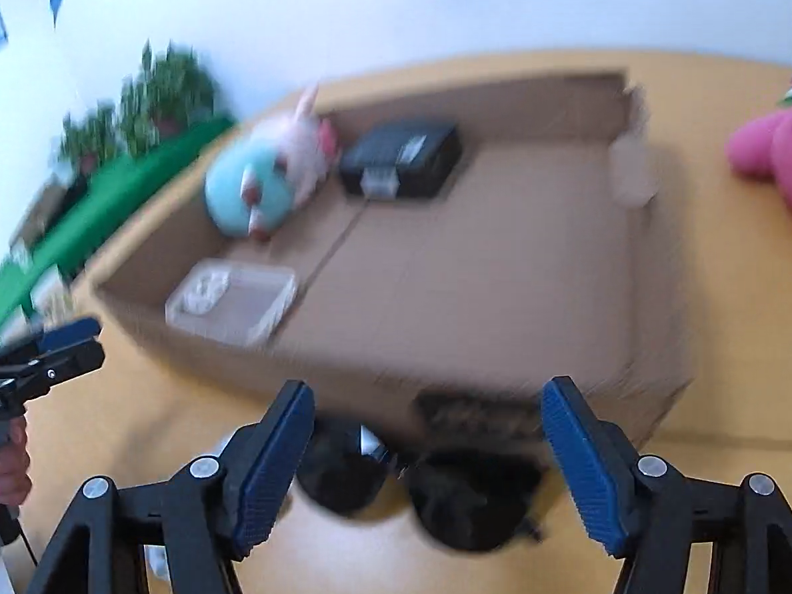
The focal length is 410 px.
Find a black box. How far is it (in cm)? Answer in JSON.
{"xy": [409, 157], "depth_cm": 36.7}
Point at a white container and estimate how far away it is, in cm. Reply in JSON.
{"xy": [227, 301], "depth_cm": 34.8}
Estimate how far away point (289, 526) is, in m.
0.191
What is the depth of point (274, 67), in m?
1.042
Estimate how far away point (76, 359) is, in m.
0.168
